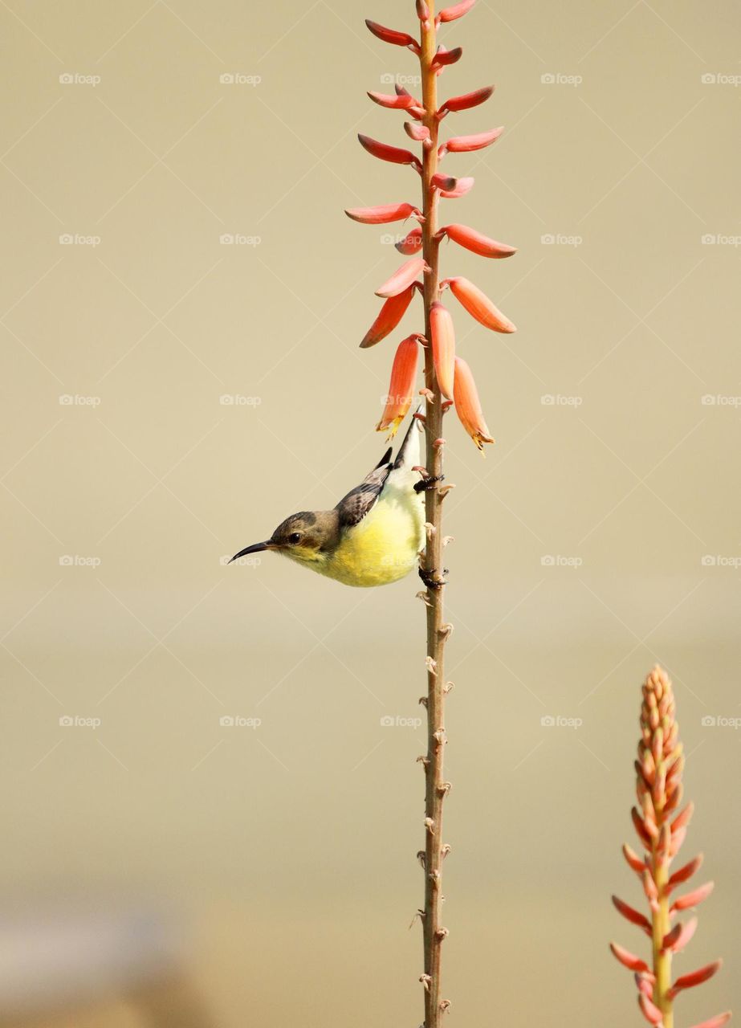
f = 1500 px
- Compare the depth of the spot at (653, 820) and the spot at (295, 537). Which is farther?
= spot at (295, 537)
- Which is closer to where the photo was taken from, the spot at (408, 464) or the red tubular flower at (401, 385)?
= red tubular flower at (401, 385)
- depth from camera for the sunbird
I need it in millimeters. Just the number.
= 556
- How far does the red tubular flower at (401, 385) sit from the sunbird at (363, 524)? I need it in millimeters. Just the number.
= 86
